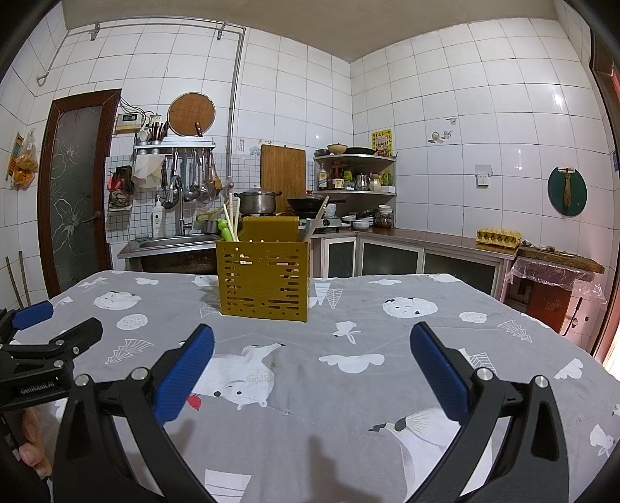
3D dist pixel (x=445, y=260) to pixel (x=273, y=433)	1338 mm
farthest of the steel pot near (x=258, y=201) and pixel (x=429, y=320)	The steel pot near (x=258, y=201)
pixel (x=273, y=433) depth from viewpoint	161 mm
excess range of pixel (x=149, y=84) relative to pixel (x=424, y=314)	724 mm
